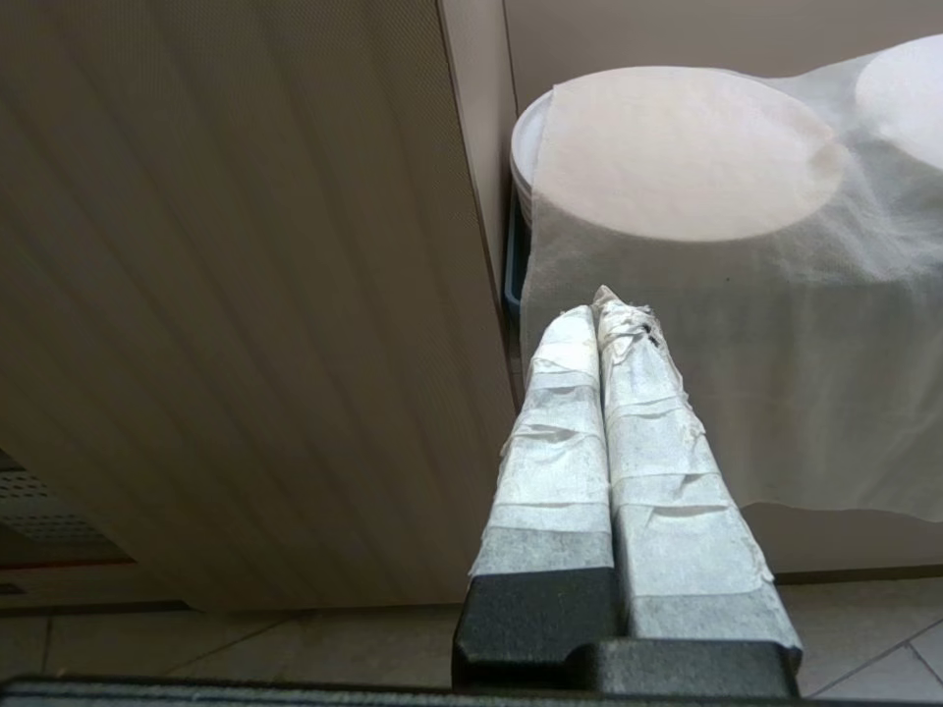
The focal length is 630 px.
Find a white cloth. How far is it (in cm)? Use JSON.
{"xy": [919, 332], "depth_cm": 42.6}
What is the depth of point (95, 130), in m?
0.310
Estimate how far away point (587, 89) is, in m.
0.522
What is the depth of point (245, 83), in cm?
29.5
